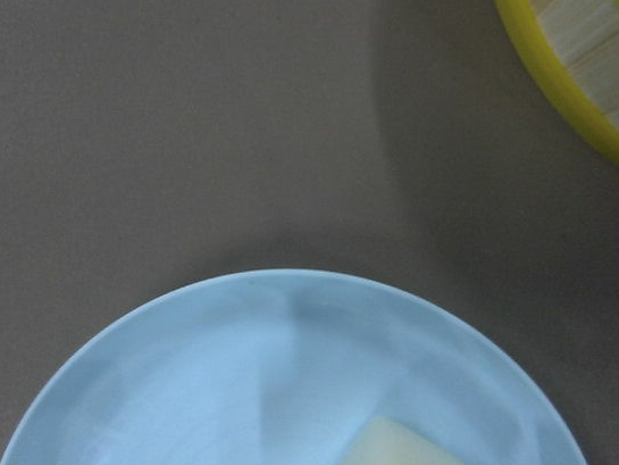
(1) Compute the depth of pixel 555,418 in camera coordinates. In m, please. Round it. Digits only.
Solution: 0.15
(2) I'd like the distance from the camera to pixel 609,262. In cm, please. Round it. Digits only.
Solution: 17
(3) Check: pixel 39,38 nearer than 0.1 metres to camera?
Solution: Nope
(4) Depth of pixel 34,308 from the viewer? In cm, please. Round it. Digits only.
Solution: 17
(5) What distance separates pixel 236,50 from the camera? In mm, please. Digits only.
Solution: 175
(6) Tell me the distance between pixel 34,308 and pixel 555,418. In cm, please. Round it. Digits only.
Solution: 17
